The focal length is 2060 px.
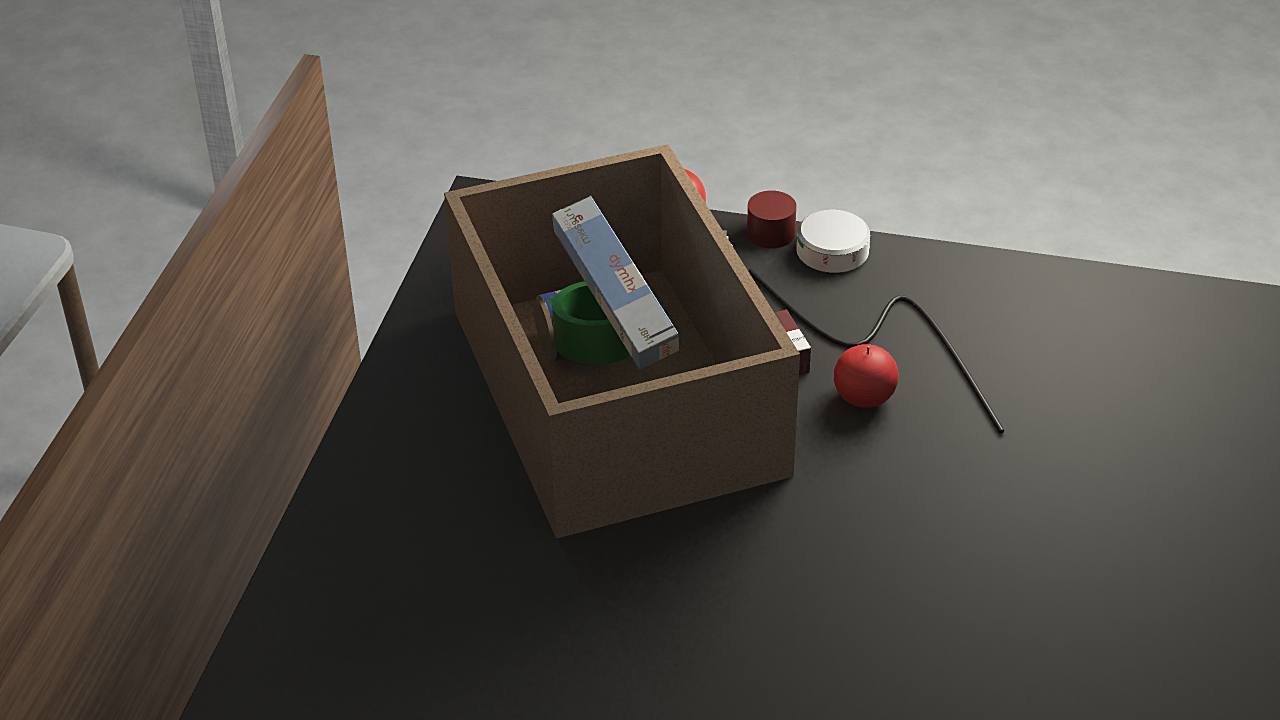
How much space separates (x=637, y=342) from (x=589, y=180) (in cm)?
27.2

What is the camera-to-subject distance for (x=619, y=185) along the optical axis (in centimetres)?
230.5

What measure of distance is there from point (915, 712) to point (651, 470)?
362mm

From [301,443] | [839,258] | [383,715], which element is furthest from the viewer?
[301,443]

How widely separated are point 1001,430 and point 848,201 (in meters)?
1.48

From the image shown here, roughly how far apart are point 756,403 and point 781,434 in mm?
60

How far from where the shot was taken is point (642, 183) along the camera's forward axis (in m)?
2.31

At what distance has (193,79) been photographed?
12.947 feet

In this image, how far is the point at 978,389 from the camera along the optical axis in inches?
88.16

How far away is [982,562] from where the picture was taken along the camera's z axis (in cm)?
205.6

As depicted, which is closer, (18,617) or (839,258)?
(18,617)

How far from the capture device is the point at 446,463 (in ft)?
7.12

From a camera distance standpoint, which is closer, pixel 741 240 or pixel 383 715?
pixel 383 715

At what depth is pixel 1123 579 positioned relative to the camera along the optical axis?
2037 millimetres

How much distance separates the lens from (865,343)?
230.3cm

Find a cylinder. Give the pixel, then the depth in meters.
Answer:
(771, 219), 2.411 meters

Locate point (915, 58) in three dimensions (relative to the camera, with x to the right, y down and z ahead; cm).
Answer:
(53.1, -58.1, 397.1)

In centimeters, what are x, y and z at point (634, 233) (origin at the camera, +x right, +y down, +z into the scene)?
(-0.6, -14.5, 235.6)
